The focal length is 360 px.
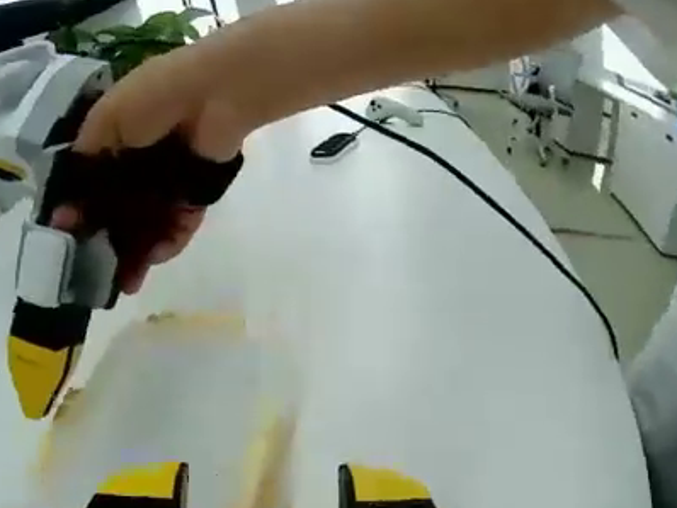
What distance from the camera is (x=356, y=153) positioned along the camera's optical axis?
599 millimetres

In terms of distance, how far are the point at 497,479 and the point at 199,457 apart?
0.622 ft

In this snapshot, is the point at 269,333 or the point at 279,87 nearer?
the point at 279,87

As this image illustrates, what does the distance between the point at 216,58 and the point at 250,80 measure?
0.018 metres

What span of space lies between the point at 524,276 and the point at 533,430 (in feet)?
0.537

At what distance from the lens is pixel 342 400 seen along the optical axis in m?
0.227

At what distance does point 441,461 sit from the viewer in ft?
0.609

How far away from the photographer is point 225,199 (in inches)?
19.48

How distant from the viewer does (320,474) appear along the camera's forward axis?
7.22 inches

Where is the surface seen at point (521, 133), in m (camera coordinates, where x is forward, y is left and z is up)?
(3.515, -2.099, 1.378)

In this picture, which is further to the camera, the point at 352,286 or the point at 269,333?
the point at 352,286

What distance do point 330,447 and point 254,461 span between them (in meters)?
0.049

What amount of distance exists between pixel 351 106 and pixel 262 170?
1.519 ft

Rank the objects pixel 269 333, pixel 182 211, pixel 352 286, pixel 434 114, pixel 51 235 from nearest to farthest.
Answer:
pixel 51 235 < pixel 182 211 < pixel 269 333 < pixel 352 286 < pixel 434 114

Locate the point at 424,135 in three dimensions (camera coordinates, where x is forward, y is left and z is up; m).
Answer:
(0.671, -0.175, 0.234)

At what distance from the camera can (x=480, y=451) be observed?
188mm

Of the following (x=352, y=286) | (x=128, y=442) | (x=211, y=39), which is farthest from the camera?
(x=352, y=286)

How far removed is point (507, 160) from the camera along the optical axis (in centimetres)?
285.8

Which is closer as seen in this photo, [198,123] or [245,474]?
[198,123]

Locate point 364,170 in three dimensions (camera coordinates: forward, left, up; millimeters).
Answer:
(534, -42, 125)

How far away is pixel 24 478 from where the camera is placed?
15.3cm

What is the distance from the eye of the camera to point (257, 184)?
52.8cm

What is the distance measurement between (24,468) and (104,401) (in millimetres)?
96
